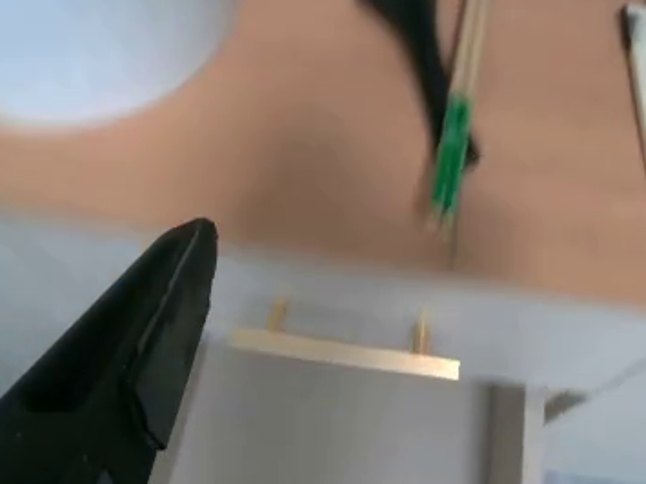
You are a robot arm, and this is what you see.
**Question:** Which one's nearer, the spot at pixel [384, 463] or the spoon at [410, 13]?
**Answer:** The spoon at [410, 13].

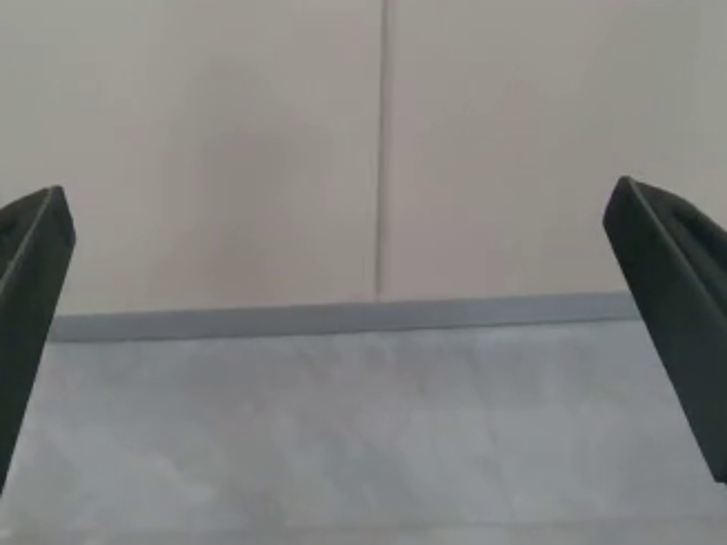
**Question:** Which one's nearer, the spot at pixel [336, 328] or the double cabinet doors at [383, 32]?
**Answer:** The double cabinet doors at [383, 32].

